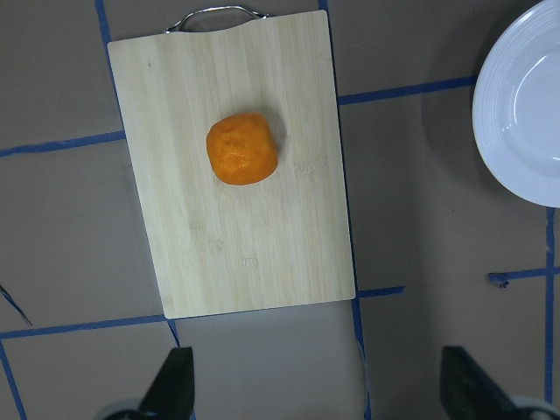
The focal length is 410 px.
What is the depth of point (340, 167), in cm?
46.4
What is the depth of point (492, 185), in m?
0.472
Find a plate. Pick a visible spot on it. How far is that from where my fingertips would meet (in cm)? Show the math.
Where the fingertips would meet: at (313, 357), depth ≈ 16.0 cm
Plate: at (516, 102), depth ≈ 43.9 cm
Forward = object depth - fingertip depth = 43.9 - 16.0 = 27.9 cm
Right of the fingertips ≈ 24.2 cm
Down from the fingertips ≈ -17.6 cm
Straight-line distance = √(forward² + right² + down²) = √(27.9² + 24.2² + (-17.6)²) = 40.9 cm
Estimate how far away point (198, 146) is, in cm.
46.5
